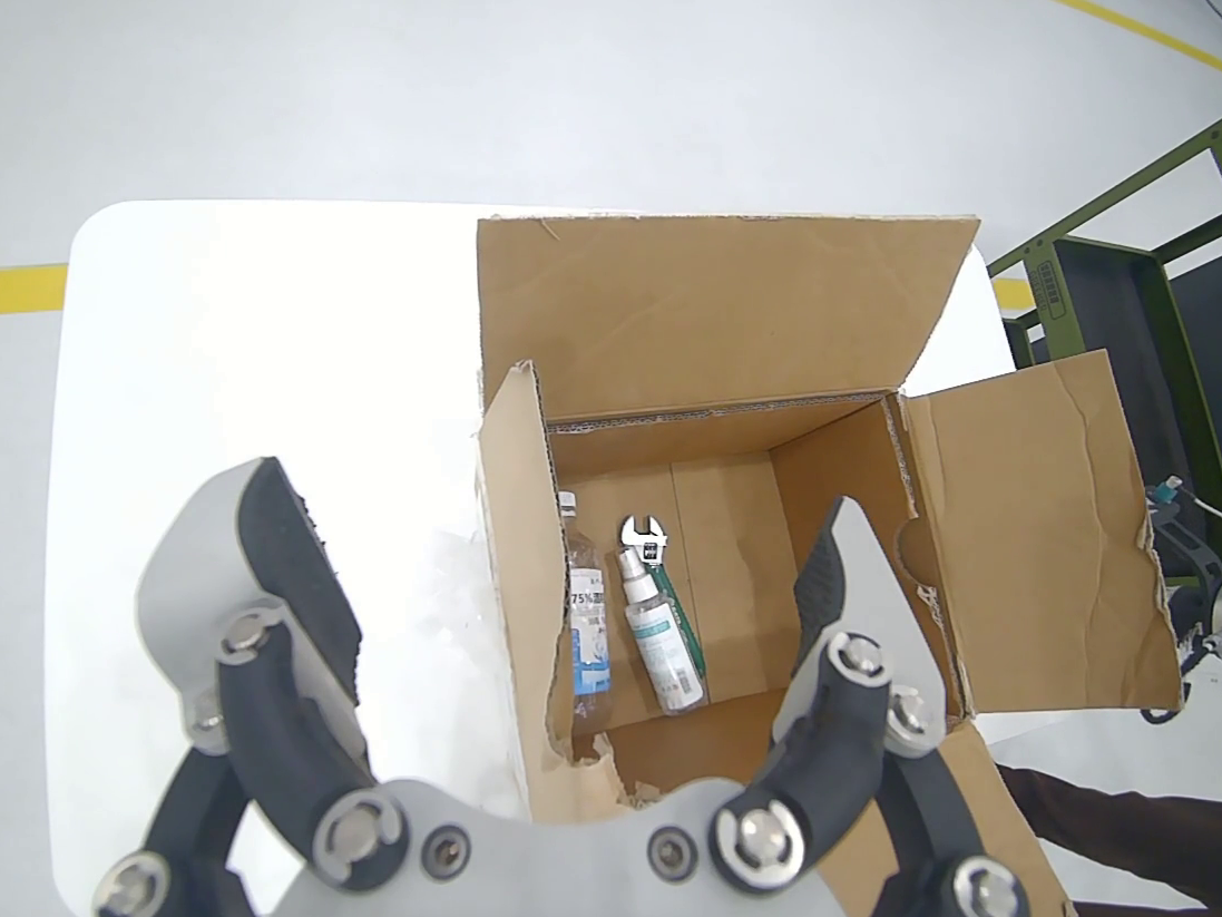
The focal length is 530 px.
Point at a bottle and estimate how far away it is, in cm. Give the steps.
Pixel: (651, 613)
Endpoints: (625, 548), (689, 709)
Apparent span = sqrt((689 - 625)^2 + (709 - 548)^2) = 173 px
Physical span: about 14.2 cm
Depth = focal length * physical span / apparent span = 530 * 14.2 / 173 = 43.5 cm
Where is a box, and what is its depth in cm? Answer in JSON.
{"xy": [710, 376], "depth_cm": 33.1}
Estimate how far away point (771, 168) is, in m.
1.44
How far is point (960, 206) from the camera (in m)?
1.57
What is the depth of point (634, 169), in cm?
134.8
